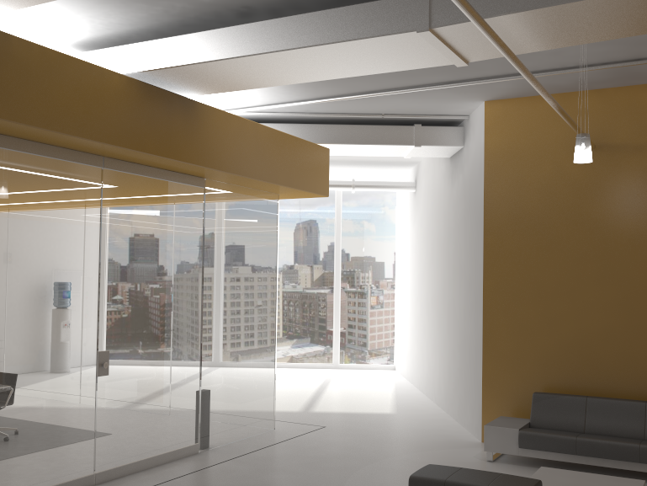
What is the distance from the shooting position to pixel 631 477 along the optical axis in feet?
26.9

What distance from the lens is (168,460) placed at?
27.2 ft

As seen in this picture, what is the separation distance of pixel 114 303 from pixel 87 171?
137 cm

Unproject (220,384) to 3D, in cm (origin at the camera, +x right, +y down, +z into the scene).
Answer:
(-128, 176, 919)

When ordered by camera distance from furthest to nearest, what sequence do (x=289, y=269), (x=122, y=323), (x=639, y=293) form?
1. (x=289, y=269)
2. (x=639, y=293)
3. (x=122, y=323)

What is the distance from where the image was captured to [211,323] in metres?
9.04

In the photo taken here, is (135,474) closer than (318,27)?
No

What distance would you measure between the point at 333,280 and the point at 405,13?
12.3 metres

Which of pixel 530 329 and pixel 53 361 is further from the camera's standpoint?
pixel 530 329

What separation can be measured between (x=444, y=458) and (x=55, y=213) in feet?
17.2

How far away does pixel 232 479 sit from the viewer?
25.1 ft

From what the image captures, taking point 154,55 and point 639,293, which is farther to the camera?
point 639,293

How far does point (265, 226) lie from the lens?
33.4 ft

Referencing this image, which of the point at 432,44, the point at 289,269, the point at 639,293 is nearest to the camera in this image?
the point at 432,44

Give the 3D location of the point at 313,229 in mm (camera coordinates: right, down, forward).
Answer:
(-248, -323, 17979)

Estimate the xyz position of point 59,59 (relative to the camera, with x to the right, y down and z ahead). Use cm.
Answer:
(-226, -157, 631)

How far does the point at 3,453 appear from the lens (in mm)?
6328

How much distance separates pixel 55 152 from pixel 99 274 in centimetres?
129

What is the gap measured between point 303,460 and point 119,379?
238 centimetres

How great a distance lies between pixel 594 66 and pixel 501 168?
6.31 feet

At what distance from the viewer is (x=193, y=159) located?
795 centimetres

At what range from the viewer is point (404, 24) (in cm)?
591

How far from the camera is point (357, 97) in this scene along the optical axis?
9.70 metres
